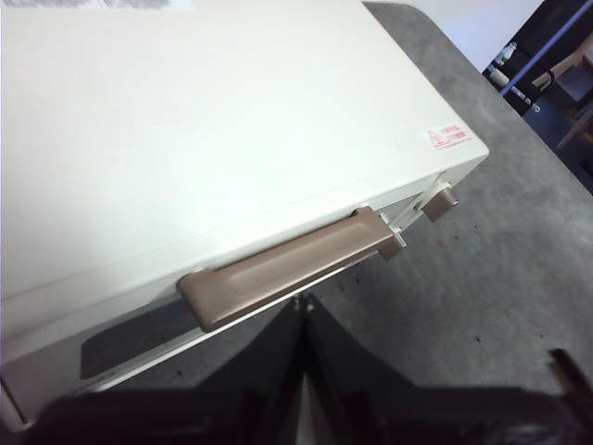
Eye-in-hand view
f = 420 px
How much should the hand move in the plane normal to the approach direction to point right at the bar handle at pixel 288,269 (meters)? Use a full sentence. Move the gripper 0.009 m to the left and 0.029 m down.
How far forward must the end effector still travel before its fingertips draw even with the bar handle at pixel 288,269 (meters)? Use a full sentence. The axial distance from the jaws to the bar handle at pixel 288,269 is 0.094 m.
